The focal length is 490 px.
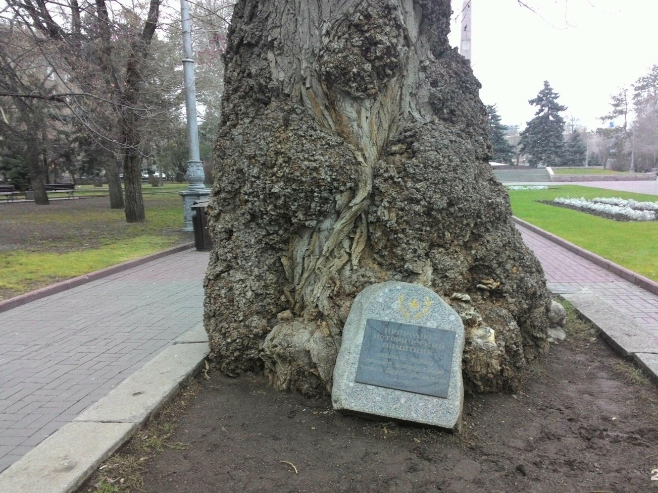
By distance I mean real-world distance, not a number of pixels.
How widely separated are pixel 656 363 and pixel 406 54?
3053mm

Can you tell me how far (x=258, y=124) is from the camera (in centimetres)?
368

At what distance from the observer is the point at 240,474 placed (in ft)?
8.78

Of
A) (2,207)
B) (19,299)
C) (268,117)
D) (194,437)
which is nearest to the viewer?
(194,437)

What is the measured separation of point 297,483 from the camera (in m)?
2.59

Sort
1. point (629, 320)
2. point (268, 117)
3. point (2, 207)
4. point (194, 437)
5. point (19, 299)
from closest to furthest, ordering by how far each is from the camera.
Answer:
point (194, 437)
point (268, 117)
point (629, 320)
point (19, 299)
point (2, 207)

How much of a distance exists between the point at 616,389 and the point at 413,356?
1667 mm

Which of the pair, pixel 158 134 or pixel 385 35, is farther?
pixel 158 134

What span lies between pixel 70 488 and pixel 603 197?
2364 centimetres

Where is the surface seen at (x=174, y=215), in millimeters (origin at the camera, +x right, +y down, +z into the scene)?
(-5926, -1187, 18988)

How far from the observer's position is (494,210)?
12.8 ft

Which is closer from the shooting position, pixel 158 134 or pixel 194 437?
pixel 194 437

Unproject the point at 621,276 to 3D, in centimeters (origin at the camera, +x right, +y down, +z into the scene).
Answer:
(482, 50, 806)

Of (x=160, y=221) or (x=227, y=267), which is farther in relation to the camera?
(x=160, y=221)

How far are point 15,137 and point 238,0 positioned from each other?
21.7 m

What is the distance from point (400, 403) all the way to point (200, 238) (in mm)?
9695

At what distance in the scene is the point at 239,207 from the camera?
395 centimetres

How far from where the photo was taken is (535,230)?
45.0 ft

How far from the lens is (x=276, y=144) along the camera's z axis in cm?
351

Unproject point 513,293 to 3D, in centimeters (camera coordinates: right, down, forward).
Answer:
(143, 37, 379)

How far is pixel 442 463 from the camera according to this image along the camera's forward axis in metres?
2.72

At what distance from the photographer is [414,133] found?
370cm

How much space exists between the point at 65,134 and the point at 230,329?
2316cm
